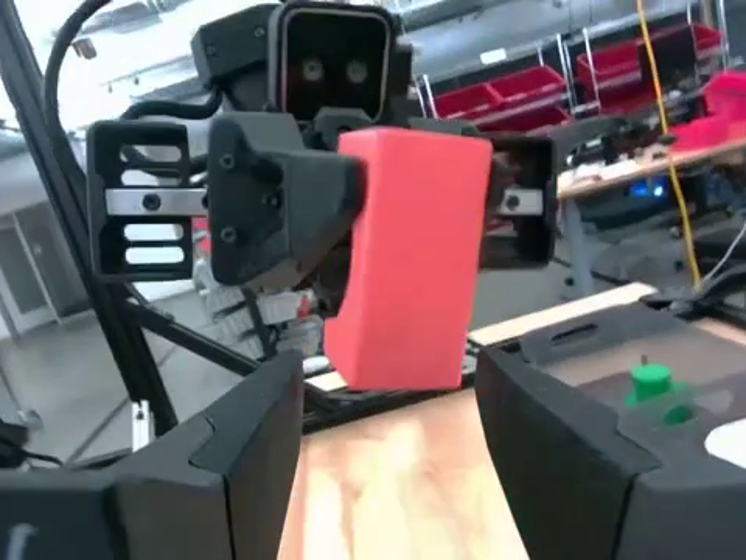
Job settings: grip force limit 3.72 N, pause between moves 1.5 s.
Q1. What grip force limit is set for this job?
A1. 3.72 N

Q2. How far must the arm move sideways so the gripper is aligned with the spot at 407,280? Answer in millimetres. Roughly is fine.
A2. right 5

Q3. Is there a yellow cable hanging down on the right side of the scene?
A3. Yes, a yellow cable hangs down on the right.

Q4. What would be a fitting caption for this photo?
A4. A robot gripper holds a red block above a wooden work surface in a workshop.

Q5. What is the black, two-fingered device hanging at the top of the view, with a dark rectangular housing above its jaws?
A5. It is a robot gripper.

